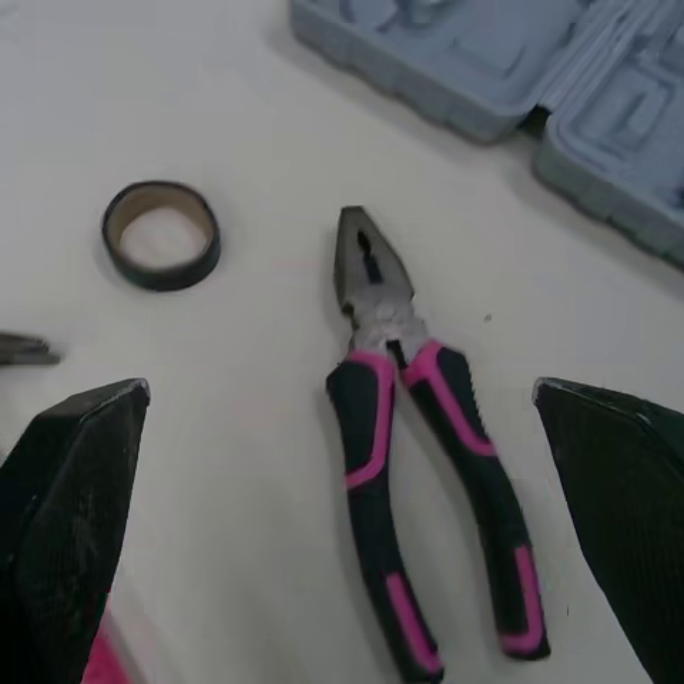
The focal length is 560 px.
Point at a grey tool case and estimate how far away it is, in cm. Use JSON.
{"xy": [640, 81], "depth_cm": 24.1}
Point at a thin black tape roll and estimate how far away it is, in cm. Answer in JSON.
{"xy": [148, 195], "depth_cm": 21.6}
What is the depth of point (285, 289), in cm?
21.2
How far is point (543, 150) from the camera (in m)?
0.227
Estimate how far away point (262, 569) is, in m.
0.171
